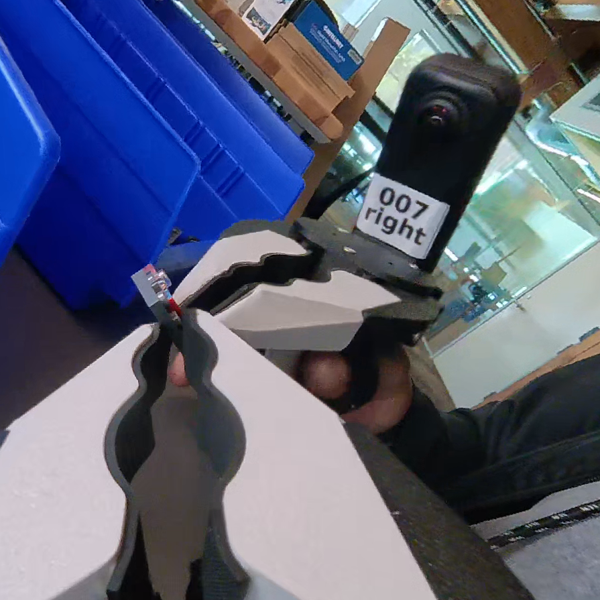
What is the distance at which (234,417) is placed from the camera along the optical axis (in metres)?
0.095

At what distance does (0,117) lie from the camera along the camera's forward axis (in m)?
0.137

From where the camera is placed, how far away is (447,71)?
0.832 feet

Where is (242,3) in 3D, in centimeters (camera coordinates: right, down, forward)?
(-16.9, -70.2, 143.4)

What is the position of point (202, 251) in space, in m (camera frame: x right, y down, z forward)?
(-0.061, -0.027, 0.321)

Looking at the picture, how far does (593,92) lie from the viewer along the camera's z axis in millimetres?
6065

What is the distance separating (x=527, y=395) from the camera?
39.4 centimetres

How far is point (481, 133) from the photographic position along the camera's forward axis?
256 mm

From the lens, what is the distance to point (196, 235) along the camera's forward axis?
0.438 m

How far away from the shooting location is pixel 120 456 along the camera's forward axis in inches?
3.50

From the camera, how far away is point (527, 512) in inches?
11.53

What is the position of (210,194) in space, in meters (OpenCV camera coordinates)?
(-0.075, -0.079, 0.432)
